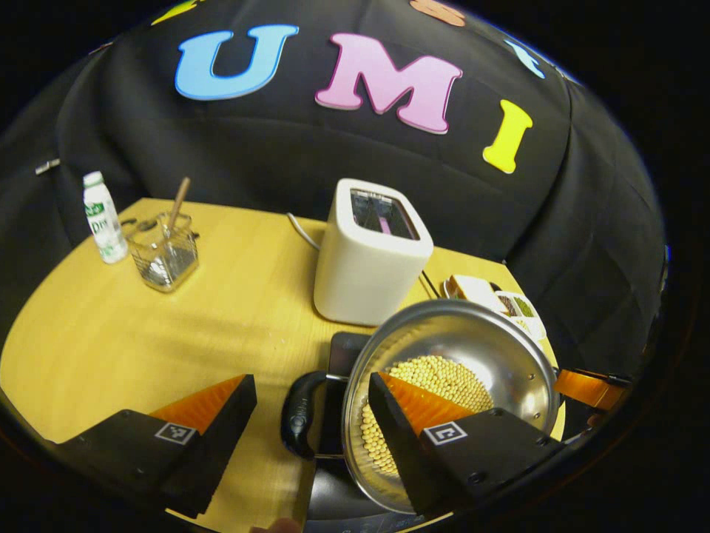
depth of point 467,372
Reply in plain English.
The depth is 10.5 inches.

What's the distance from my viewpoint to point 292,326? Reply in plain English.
12.7 inches or so.

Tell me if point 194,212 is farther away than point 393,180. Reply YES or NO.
NO

